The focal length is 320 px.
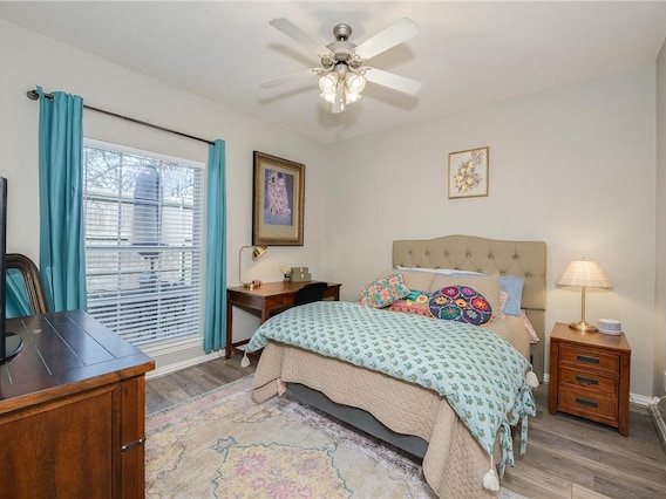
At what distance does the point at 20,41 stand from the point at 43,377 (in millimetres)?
2632

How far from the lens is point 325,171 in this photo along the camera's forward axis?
15.5ft

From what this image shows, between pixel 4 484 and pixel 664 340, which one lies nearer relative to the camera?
pixel 4 484

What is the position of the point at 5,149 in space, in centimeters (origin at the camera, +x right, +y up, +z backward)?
(-223, 68, -223)

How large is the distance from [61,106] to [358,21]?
2175 millimetres

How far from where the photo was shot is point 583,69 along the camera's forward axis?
8.63ft

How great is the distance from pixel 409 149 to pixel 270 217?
6.13ft

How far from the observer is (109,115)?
267cm

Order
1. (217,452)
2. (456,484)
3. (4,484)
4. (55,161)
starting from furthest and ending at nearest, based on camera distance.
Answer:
(55,161)
(217,452)
(456,484)
(4,484)

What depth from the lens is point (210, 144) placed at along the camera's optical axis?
3.34 metres

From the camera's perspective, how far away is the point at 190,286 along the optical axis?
130 inches

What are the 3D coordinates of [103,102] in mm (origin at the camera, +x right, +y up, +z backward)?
(-1861, 1196, -2650)

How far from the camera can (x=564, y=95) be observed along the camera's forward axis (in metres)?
2.88

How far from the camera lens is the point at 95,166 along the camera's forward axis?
8.65 ft

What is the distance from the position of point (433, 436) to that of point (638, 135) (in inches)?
113

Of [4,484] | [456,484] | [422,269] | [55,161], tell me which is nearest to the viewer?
[4,484]

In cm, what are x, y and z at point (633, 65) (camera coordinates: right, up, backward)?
(239, 147, -254)

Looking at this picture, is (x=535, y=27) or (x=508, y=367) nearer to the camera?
(x=508, y=367)

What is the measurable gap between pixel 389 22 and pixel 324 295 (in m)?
2.78

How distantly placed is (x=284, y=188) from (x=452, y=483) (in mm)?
3442

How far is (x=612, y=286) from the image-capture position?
260cm

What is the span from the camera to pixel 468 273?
3.14 meters
